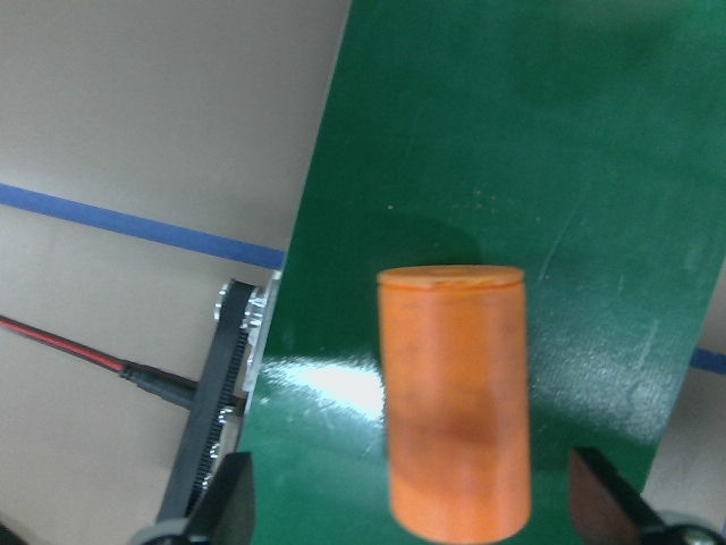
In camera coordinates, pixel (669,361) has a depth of 19cm.
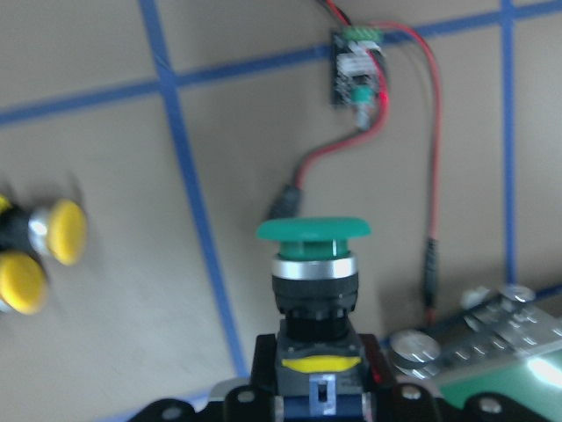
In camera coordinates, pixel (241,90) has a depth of 28cm.
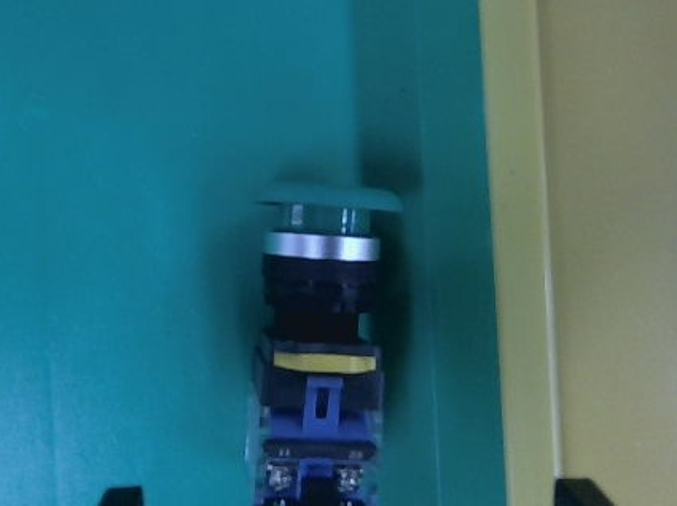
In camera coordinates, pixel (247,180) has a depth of 21cm.
